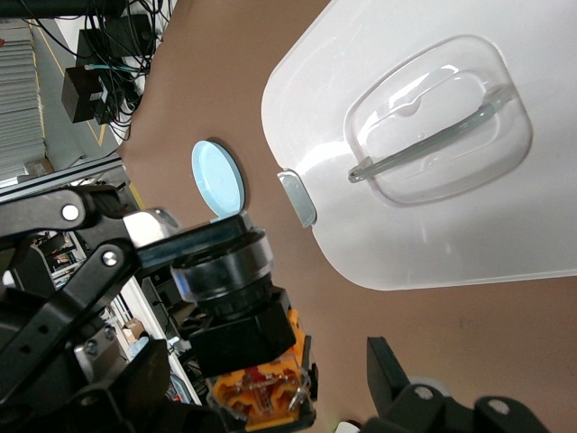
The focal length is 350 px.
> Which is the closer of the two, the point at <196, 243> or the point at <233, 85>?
the point at <196, 243>
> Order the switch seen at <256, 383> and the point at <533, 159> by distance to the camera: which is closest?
the switch seen at <256, 383>
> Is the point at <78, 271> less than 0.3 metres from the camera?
yes
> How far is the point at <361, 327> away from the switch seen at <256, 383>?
0.548 metres
